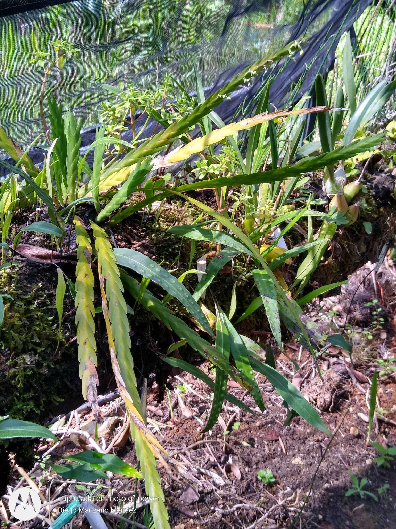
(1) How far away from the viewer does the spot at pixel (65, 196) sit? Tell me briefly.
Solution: About 62.9 cm from the camera.
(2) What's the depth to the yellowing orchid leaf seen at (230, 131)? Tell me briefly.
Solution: 52.6 cm from the camera.
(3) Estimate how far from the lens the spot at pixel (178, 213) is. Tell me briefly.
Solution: About 68.6 cm.
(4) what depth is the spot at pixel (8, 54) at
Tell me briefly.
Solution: Approximately 78.6 cm.
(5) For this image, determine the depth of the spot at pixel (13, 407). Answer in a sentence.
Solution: It's roughly 47.8 cm from the lens.
